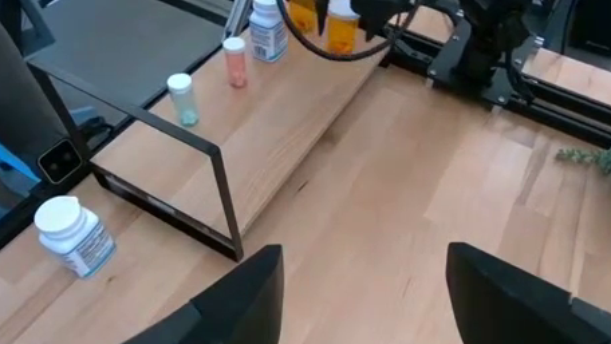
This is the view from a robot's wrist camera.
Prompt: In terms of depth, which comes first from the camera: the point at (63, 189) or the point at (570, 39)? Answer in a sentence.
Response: Of the point at (63, 189) and the point at (570, 39), nearest the camera position is the point at (63, 189).

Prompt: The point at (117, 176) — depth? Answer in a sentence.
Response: The photo places the point at (117, 176) at a depth of 48.7 centimeters.

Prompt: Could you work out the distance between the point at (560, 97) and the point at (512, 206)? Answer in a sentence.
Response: A straight line from the point at (560, 97) to the point at (512, 206) would be 23.2 centimeters long.

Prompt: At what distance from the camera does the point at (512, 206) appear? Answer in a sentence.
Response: The photo places the point at (512, 206) at a depth of 52.6 centimeters.

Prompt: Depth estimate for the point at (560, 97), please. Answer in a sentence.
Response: The camera sees the point at (560, 97) at a depth of 63.7 centimeters.

